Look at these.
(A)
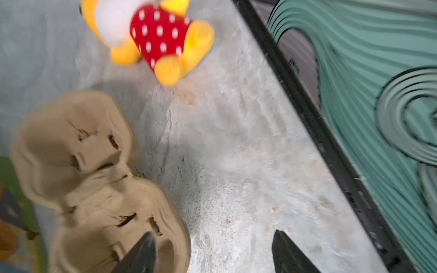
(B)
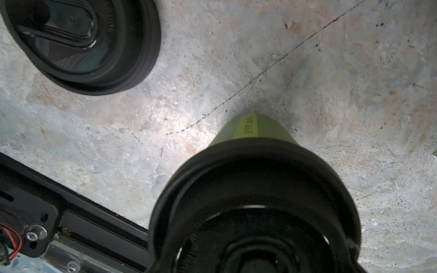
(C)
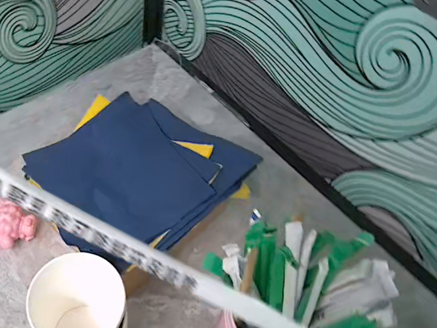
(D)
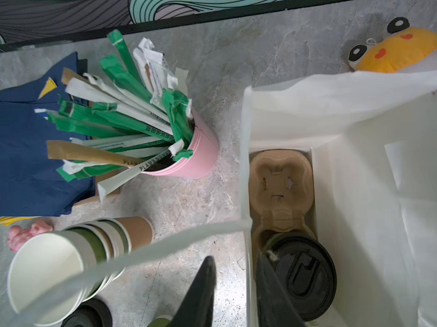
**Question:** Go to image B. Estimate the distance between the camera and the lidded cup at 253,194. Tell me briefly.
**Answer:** 7.1cm or so.

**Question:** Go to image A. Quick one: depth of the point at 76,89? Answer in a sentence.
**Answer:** Its depth is about 26.4cm.

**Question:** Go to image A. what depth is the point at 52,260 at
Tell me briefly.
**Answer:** 14.7cm.

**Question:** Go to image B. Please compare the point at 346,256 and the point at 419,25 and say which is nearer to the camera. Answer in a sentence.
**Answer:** The point at 346,256 is nearer the lens.

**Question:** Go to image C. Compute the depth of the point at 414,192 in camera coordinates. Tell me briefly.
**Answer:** About 66.3cm.

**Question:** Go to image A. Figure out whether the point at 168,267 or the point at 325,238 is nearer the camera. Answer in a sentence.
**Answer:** It's the point at 168,267.

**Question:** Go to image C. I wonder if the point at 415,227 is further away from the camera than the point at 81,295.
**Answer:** Yes.

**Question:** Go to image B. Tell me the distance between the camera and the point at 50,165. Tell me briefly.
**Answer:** Roughly 22.7cm from the viewpoint.

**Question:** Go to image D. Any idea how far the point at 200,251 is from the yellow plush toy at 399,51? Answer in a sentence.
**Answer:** I get 45.5cm.

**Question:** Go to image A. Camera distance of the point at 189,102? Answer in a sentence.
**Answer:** The point at 189,102 sits about 27.0cm away.

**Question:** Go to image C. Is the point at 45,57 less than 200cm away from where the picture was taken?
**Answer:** Yes.

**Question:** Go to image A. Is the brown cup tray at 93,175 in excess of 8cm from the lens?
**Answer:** Yes.

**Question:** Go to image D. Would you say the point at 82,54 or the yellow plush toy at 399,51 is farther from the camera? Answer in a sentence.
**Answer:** The more distant is the point at 82,54.

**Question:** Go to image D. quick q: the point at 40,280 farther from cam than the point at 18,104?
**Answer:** No.

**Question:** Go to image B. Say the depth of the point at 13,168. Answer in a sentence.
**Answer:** It's 23.2cm away.

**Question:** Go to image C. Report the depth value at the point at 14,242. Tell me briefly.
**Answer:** Roughly 56.8cm.

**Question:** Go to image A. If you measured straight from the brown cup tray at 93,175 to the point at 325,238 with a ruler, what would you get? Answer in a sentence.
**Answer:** I'd say 27.5cm.

